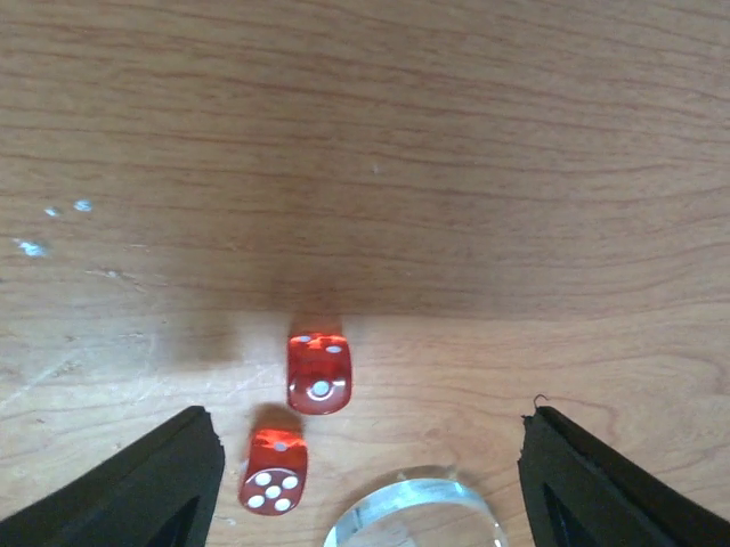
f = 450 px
Q1. Does the red die located at [321, 367] appear on the left or right relative to the tool tip?
A1. left

Q2. Gripper-frame vertical error to the red die located at [321, 367] (metres)?
A2. up 0.005

Q3. How far forward of the tool tip is the red die located at [321, 367], along the tool axis (metres)? Number only.
A3. 0.016

